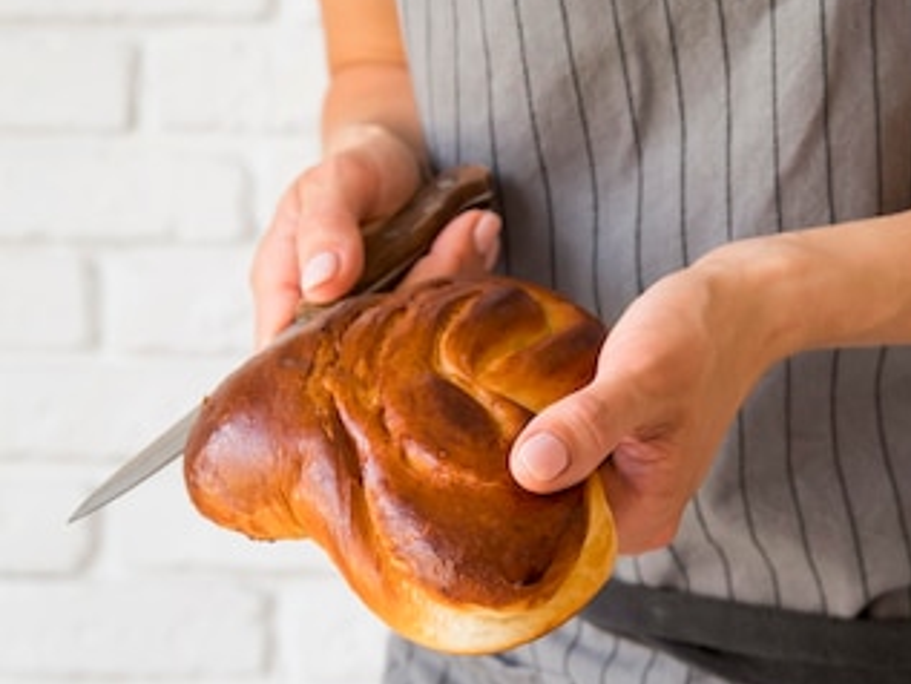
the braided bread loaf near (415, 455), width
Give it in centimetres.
17.1 centimetres.
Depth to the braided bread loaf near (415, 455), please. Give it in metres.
1.571 metres.
